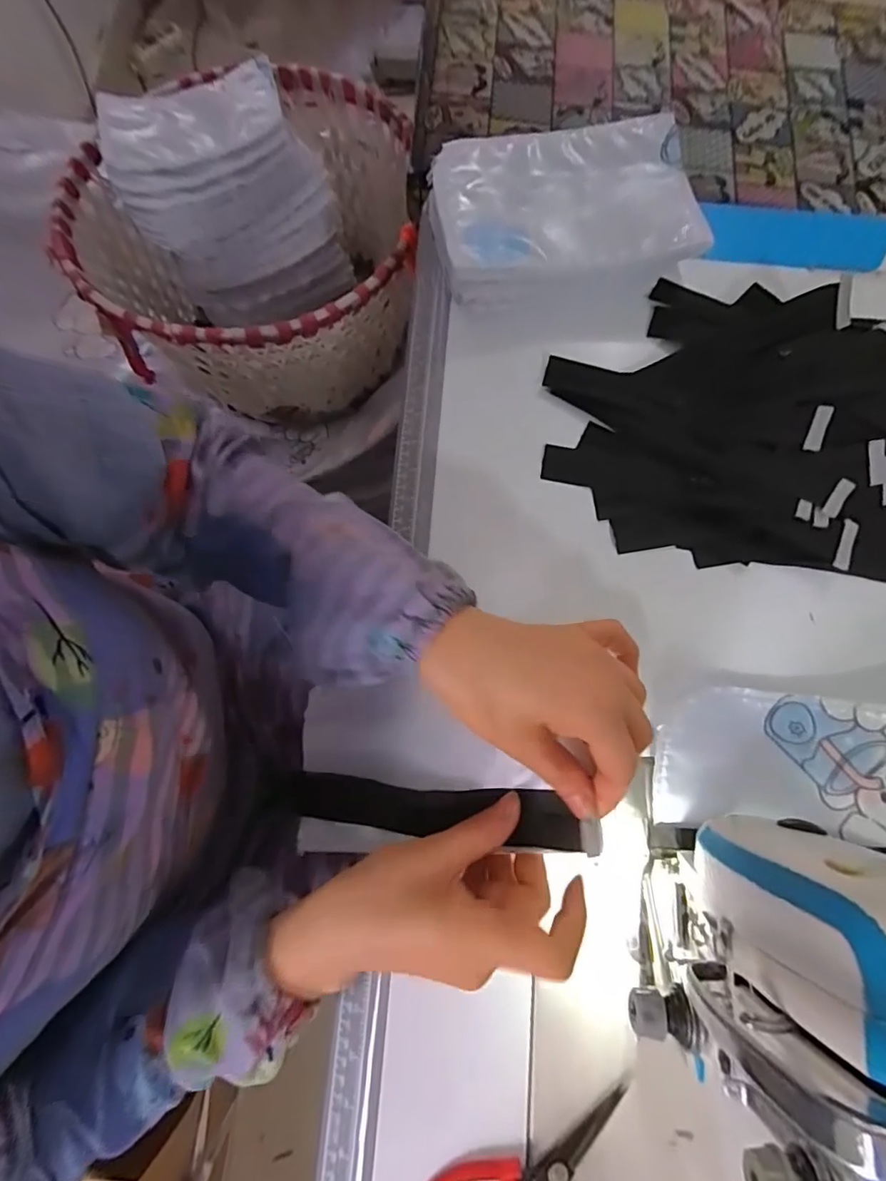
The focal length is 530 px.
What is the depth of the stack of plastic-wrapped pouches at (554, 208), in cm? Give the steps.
Endpoints: (440, 230), (685, 175)
Real size: about 21.3 cm
Apparent size = sqrt((685 - 440)^2 + (230 - 175)^2) = 251 px
Distance from the camera = focal length * real size / apparent size = 530 * 21.3 / 251 = 45.0 cm
